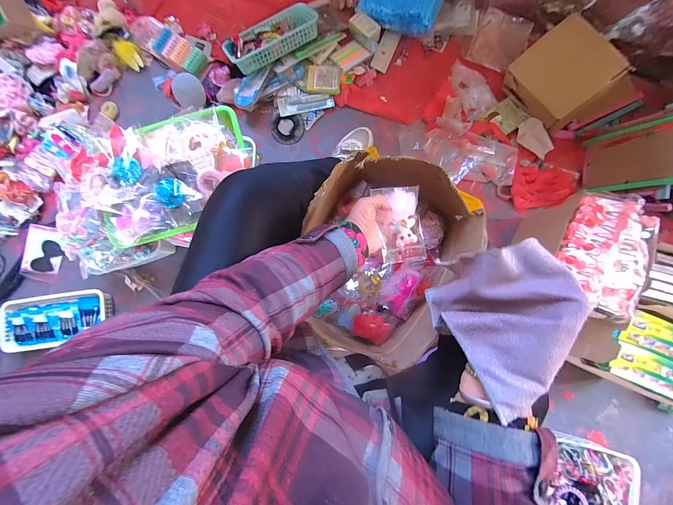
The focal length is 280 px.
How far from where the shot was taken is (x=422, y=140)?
2.694 ft

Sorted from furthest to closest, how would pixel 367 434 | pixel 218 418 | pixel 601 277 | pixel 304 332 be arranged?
pixel 601 277
pixel 304 332
pixel 367 434
pixel 218 418

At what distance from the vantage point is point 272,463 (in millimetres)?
156

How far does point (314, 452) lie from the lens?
7.44 inches

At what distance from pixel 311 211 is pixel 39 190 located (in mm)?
788

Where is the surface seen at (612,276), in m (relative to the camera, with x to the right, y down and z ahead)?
(0.541, 0.047, 0.553)

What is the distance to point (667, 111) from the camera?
0.689 m

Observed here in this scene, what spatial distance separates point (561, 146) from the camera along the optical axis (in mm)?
825

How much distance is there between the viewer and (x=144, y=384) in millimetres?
133

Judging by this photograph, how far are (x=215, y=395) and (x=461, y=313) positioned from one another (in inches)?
10.83

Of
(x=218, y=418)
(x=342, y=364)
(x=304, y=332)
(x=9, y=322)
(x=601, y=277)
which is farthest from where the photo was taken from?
(x=9, y=322)

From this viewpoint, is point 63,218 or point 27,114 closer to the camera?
point 63,218

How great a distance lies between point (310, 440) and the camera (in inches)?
7.68

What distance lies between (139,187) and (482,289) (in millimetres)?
622

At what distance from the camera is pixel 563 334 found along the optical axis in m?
0.265

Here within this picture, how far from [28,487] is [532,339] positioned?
0.345 m

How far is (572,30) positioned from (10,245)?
5.359ft

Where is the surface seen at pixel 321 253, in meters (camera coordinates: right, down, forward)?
(-0.020, 0.001, 0.383)

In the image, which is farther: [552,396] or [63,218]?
[552,396]

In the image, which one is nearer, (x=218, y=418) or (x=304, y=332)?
(x=218, y=418)

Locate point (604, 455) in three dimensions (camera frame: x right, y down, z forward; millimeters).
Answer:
(628, 475, 662)

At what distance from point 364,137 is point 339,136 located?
0.319 feet

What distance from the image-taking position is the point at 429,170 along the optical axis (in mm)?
547
